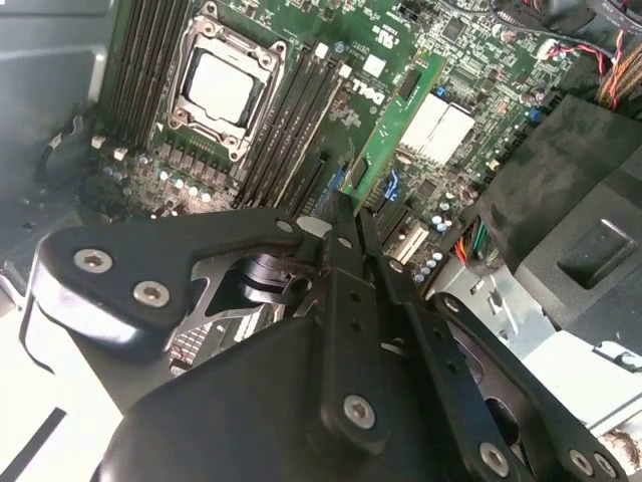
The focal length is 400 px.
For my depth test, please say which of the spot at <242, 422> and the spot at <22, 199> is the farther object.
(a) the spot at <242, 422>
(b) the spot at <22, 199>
b
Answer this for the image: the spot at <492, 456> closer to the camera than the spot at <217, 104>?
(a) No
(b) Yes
b
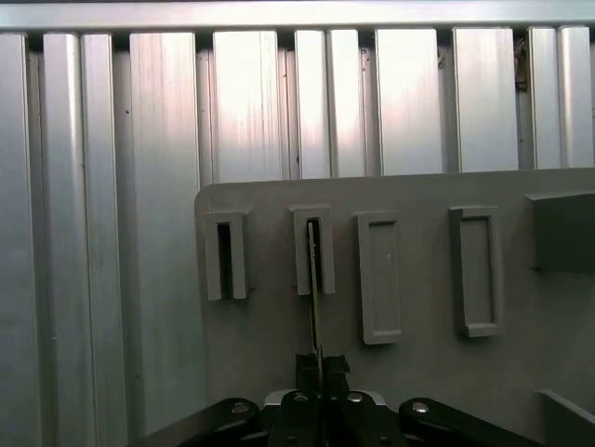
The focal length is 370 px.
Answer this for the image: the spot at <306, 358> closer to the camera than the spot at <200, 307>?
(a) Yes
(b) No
a
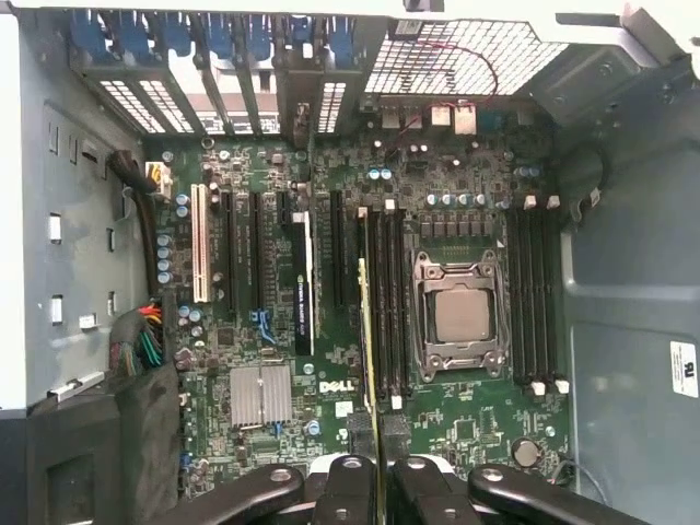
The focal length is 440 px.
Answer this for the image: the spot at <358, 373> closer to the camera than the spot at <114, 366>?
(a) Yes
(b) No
b
